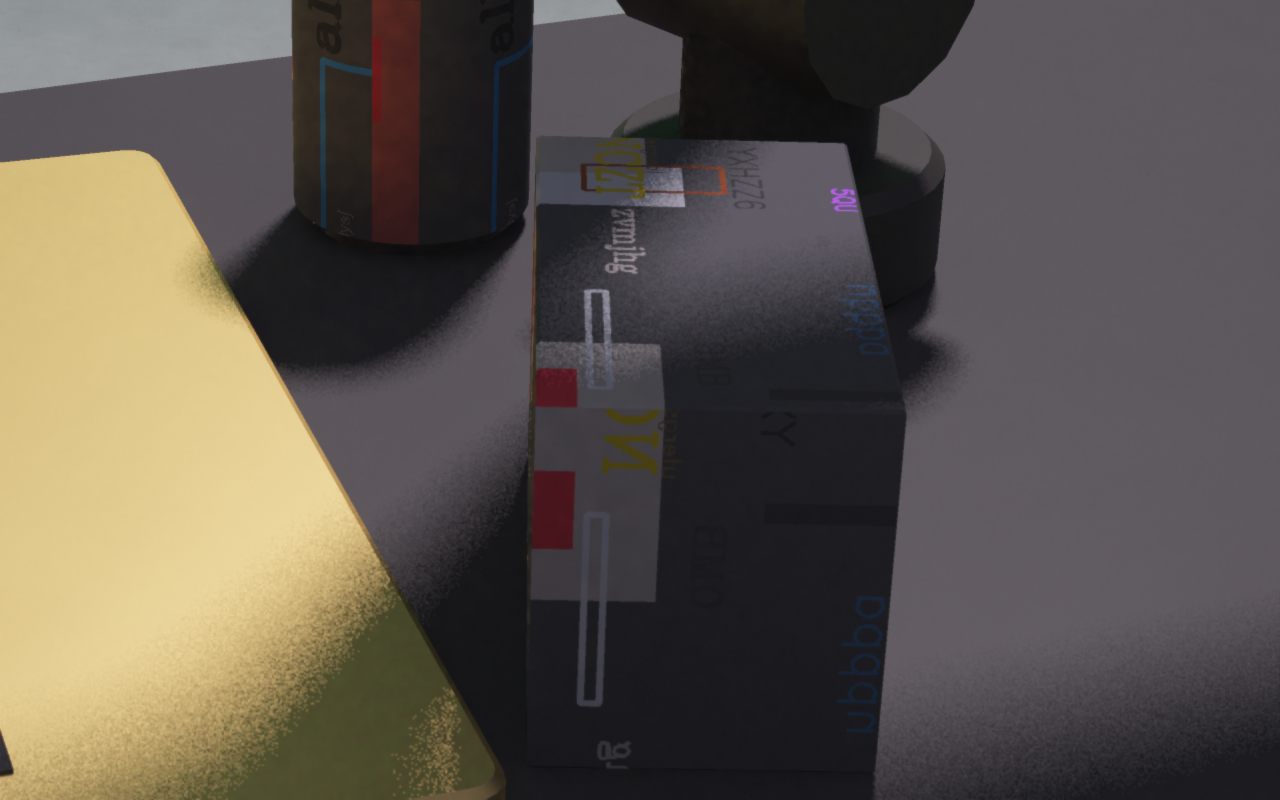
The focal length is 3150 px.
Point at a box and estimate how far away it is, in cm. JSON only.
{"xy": [707, 459], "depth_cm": 59.8}
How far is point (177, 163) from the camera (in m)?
0.893
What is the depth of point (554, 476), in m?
0.599
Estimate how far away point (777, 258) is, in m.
0.654
